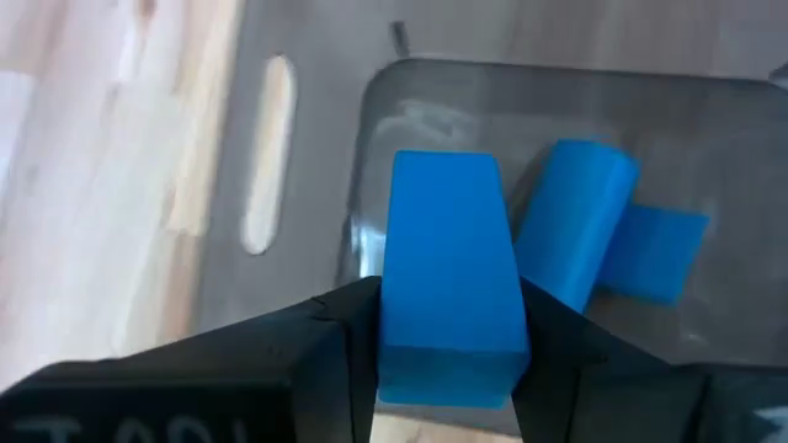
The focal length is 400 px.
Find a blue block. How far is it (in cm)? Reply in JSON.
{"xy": [456, 351], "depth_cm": 7.4}
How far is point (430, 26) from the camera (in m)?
0.173
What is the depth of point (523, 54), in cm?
16.5
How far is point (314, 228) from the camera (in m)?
0.174
